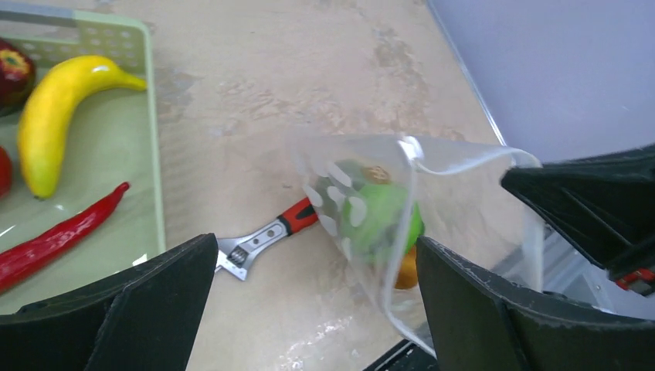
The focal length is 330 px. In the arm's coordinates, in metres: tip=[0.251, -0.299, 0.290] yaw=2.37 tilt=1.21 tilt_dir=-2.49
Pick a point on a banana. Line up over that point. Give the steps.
Banana: at (85, 75)
Where the gripper would land: (238, 279)
Offset right in the picture ~ -0.173 m
Offset up in the picture ~ 0.185 m
Picture right, in the arm's axes = (cos(yaw), sin(yaw)) = (cos(2.37), sin(2.37)) = (-0.717, 0.697)
Picture up, in the arm's axes = (-sin(yaw), cos(yaw)) = (-0.697, -0.717)
Move = offset right * picture right + offset up * picture up = -0.173 * (-0.717, 0.697) + 0.185 * (-0.697, -0.717) = (-0.005, -0.253) m
Target = tip + move = (0.251, -0.299) + (-0.005, -0.253) = (0.246, -0.552) m
Distance to move = sqrt((-0.005)**2 + (-0.253)**2) = 0.253 m
Lined up to begin with (within 0.02 m)? 0.253 >= 0.02, so no
